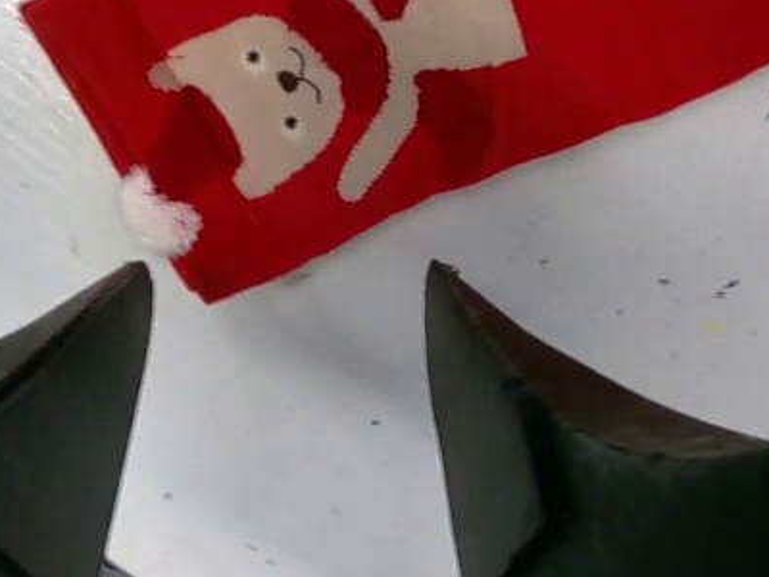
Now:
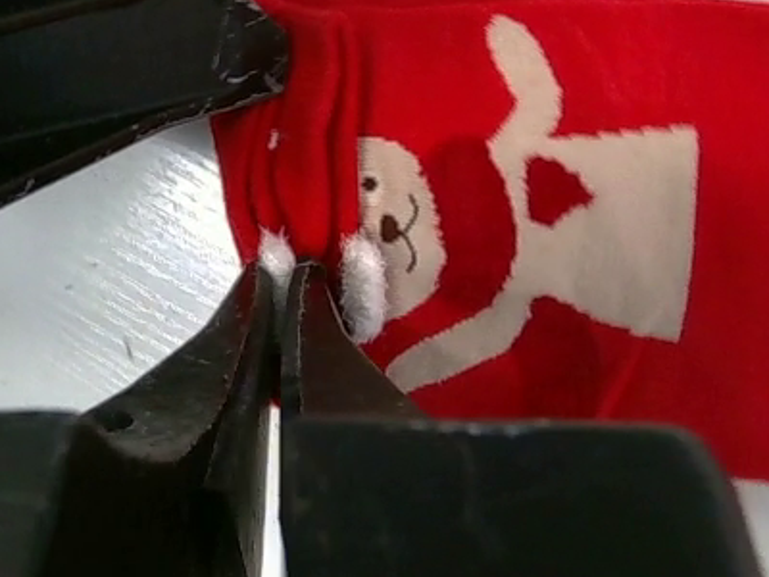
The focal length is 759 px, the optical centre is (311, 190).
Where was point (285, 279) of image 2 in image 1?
moved
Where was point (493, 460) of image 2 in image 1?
on the gripper
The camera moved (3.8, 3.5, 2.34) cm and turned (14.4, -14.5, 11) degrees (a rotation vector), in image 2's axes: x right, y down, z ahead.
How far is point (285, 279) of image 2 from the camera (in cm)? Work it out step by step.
Same point in image 1: it moved, so can't triangulate
Depth by eye: about 13.5 cm
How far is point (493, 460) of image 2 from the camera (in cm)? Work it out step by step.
Same point in image 1: it moves with the camera, so can't triangulate
Depth by eye: about 3.3 cm
